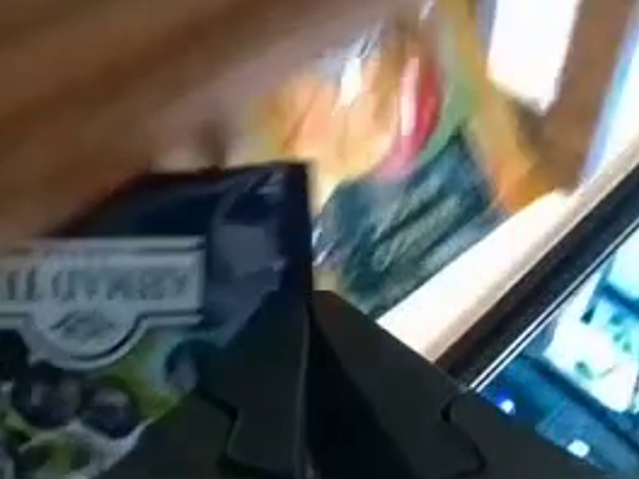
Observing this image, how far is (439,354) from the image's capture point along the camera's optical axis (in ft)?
1.288

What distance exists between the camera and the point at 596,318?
371.7 cm

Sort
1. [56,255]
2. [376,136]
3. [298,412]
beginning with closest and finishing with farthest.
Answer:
[298,412]
[56,255]
[376,136]

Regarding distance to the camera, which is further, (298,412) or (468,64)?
(468,64)

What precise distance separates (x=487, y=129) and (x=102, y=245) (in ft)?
0.309

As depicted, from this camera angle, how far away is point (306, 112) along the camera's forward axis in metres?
0.140

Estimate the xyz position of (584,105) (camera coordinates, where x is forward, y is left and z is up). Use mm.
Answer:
(162, -53, 27)

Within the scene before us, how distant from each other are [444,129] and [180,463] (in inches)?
4.43

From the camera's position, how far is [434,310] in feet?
1.164

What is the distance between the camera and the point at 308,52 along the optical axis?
11.4cm

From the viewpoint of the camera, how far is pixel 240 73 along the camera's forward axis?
0.107 meters

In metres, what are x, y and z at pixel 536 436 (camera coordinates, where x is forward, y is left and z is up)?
(0.069, -0.018, -0.016)

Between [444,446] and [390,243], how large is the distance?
95 mm

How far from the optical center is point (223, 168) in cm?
11.4

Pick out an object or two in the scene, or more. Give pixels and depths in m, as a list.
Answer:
- dark blue sachet (83, 325): 0.103 m

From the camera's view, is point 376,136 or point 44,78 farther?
point 376,136

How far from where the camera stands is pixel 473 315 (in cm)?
39.6

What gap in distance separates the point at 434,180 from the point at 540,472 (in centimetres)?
10.5
